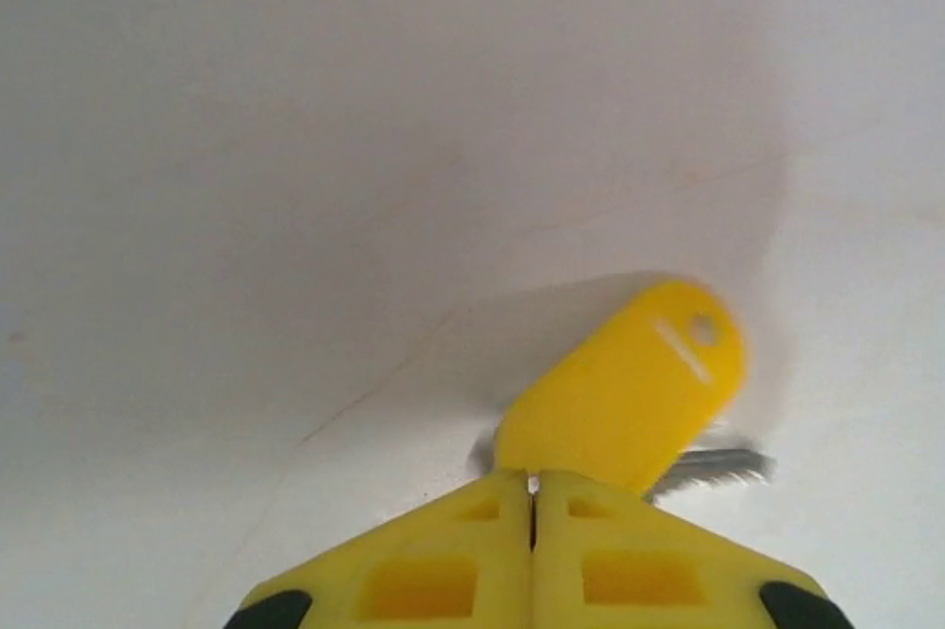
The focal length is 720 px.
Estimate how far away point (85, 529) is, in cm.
11.4
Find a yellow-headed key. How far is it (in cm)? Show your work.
Pixel: (624, 391)
Endpoints: (573, 348), (680, 455)
Size in the image = √((680 − 573)² + (455 − 348)²) = 151 px
Physical size ≈ 2.3 cm
Distance from the camera = focal length × physical size ÷ size in the image = 720 × 2.3 ÷ 151 = 11.0 cm
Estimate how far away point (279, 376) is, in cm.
11.4
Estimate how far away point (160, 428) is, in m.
0.113
